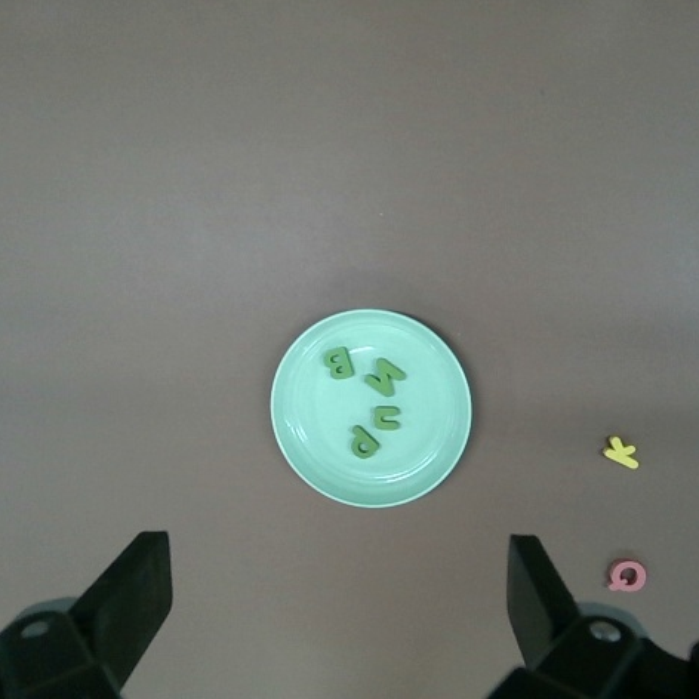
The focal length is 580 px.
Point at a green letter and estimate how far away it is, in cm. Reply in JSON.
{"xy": [388, 372], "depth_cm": 57.8}
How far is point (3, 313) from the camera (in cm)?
63.1
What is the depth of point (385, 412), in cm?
58.4
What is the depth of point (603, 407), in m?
0.56
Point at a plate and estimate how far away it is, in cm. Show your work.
Pixel: (372, 402)
Edges: (271, 408), (470, 408)
Size in the image = 470 - 271 = 199 px
Real size ≈ 19.8 cm
Depth = focal length × real size / size in the image = 580 × 19.8 / 199 = 57.7 cm
